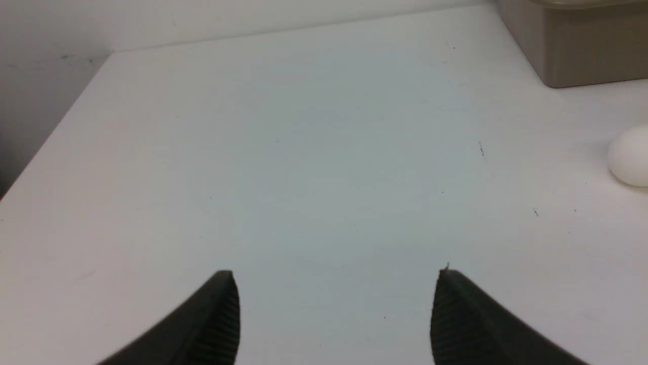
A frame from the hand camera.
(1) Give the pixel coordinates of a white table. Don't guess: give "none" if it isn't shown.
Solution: (304,151)
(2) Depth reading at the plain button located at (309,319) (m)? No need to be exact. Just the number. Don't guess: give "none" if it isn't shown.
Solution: none
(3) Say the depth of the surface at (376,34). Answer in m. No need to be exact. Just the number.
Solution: 0.52
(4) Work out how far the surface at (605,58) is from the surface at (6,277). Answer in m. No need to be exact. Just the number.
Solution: 0.48
